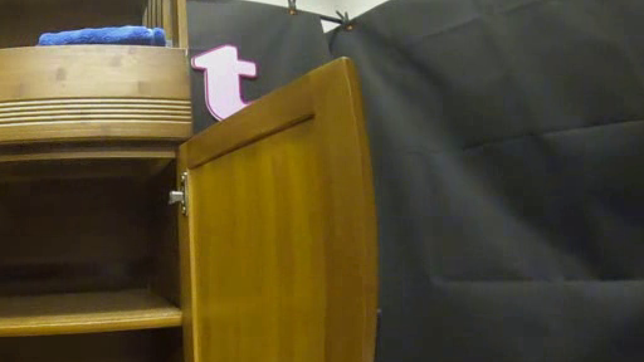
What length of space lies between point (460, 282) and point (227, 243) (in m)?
0.310

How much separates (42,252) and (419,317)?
35.9 centimetres

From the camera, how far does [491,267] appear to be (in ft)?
1.153

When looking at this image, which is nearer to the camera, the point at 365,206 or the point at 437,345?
the point at 365,206

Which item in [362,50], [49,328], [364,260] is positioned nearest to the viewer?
[364,260]

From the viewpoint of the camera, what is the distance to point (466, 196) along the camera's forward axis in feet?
1.271

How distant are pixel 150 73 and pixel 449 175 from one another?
1.051 ft

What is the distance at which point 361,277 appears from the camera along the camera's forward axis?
7.8cm

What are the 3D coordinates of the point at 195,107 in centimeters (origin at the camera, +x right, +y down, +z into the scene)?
(-11.8, -8.5, 37.8)

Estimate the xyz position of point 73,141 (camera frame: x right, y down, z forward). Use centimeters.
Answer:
(-9.5, -2.3, 13.7)

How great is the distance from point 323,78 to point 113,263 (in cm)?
23.2

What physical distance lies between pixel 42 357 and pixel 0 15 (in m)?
0.317

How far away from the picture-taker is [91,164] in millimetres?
161

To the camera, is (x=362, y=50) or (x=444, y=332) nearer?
(x=444, y=332)

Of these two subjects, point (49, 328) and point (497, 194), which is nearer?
point (49, 328)

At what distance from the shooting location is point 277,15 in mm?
485

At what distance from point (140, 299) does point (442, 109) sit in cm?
36.3

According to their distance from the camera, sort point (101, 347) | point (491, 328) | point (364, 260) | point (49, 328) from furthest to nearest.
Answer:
point (491, 328), point (101, 347), point (49, 328), point (364, 260)

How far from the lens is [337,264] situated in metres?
0.084

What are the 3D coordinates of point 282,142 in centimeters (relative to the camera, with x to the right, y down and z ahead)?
(-1.0, -1.1, 10.4)

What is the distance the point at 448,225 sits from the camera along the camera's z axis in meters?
0.396

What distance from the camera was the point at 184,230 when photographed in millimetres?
151

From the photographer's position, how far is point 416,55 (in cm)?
44.5
